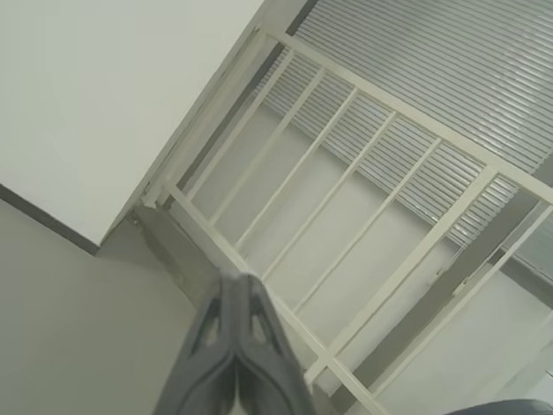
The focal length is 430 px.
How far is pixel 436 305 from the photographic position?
1125 millimetres

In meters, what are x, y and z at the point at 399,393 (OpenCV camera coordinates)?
(0.319, 0.486, 1.124)

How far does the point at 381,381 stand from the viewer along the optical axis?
113.9 cm

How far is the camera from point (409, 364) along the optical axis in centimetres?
112.5

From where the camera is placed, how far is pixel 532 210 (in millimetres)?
1087

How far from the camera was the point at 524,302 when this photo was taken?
1.051 metres

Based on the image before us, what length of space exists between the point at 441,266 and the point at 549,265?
24.3cm

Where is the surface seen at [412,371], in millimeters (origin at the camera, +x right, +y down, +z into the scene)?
(352, 427, 1122)

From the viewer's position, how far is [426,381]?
43.42 inches

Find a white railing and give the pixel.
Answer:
(396, 199)

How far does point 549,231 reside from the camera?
1.074 meters

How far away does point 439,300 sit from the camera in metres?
1.124
